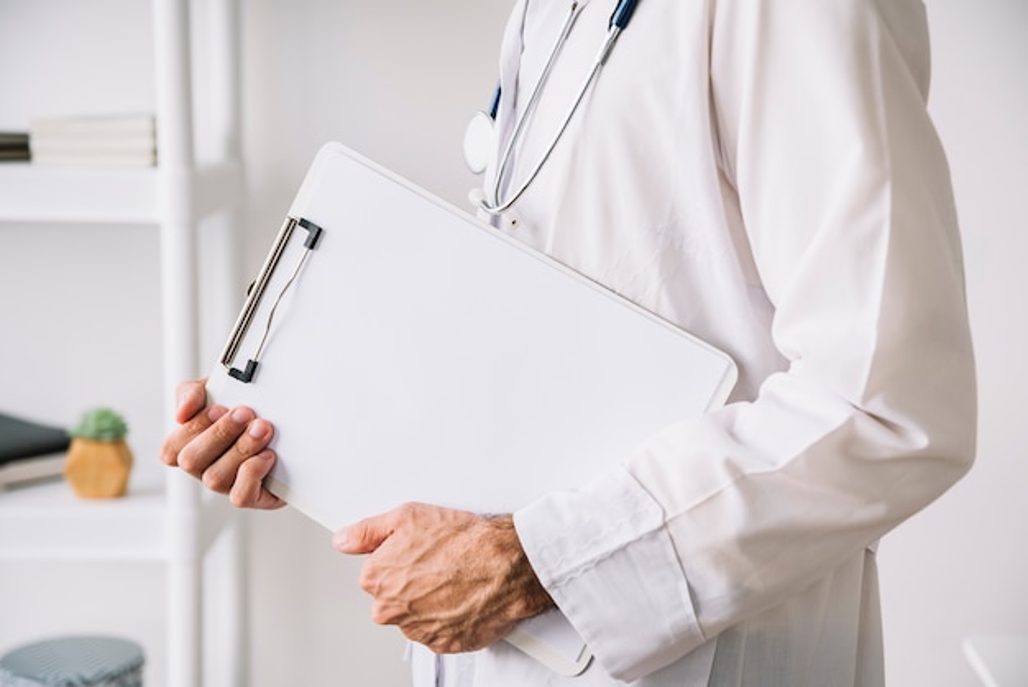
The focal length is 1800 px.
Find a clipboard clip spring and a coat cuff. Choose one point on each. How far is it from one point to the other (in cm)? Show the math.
Clipboard clip spring: at (260, 295), depth ≈ 117.9 cm
Coat cuff: at (613, 572), depth ≈ 107.6 cm
Offset in the image plane ≈ 28.1 cm
Depth offset = 117.9 − 107.6 = 10.3 cm
Distance = √(offset in the image plane² + depth offset²) = √(28.1² + 10.3²) = 29.9 cm
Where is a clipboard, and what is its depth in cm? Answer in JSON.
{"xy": [444, 365], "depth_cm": 115.2}
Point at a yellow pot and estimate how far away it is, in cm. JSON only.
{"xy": [97, 467], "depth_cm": 182.3}
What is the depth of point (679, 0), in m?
1.114
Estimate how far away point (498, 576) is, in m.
1.092
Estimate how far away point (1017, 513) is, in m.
1.914
